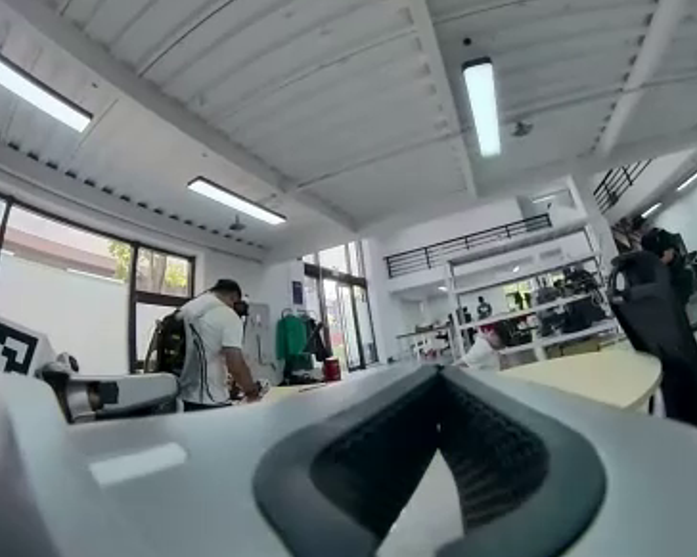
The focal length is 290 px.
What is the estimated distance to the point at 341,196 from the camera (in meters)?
3.637

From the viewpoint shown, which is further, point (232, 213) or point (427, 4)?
point (232, 213)

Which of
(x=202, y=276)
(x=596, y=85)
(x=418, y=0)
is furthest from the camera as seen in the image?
(x=202, y=276)

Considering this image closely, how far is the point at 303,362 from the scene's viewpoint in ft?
17.157

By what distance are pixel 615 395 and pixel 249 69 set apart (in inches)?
100.03

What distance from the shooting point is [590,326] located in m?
2.455

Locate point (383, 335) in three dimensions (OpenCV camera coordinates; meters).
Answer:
(0.675, 1.160, 5.847)

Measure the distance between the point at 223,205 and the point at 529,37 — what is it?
3.751 m

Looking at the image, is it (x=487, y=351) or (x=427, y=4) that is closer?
(x=427, y=4)

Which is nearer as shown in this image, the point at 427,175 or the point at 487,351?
the point at 487,351

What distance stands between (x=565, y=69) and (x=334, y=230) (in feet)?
12.303

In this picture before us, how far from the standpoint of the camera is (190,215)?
3805mm

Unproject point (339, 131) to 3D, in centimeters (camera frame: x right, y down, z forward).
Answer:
(-13.4, -129.6, 241.2)

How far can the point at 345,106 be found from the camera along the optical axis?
2.103 meters

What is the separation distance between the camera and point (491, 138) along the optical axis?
1991mm

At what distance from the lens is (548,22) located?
3.718 feet

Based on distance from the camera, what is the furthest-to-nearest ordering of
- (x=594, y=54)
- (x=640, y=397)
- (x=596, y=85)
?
1. (x=596, y=85)
2. (x=594, y=54)
3. (x=640, y=397)

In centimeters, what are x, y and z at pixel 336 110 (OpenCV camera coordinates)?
(-16.8, -134.6, 214.4)

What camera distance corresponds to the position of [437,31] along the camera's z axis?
1388mm

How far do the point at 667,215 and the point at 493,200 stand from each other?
4.239 m

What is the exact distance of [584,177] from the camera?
2.739 m

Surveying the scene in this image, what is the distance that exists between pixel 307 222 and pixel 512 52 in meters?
3.516

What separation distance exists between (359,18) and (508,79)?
133.3cm
